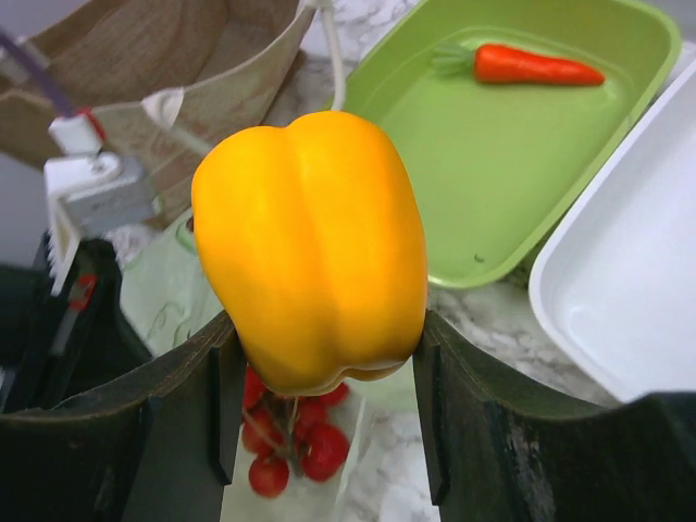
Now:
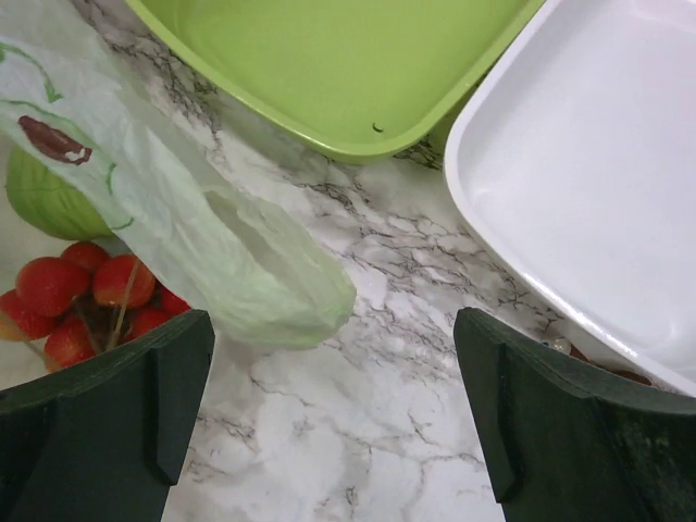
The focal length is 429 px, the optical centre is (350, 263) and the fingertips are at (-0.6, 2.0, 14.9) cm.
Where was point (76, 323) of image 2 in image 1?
[263, 413]
